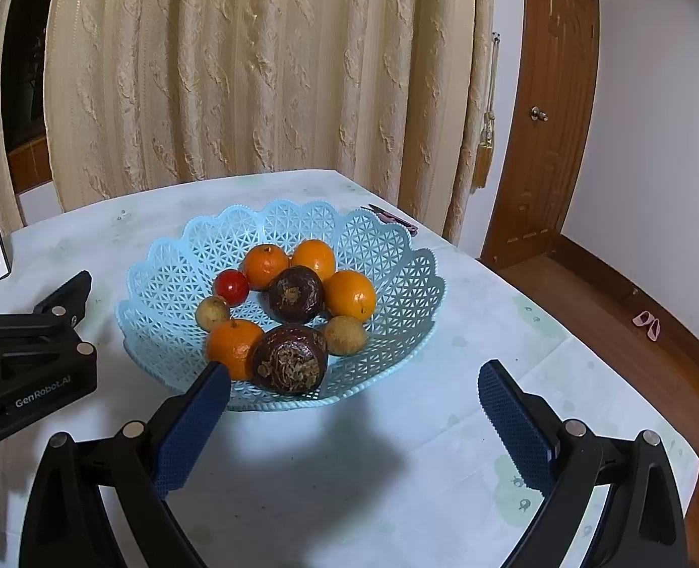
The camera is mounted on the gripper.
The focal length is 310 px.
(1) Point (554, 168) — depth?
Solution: 1469 mm
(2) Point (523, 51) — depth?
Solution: 905 mm
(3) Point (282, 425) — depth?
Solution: 160 mm
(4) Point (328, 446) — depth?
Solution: 151 mm
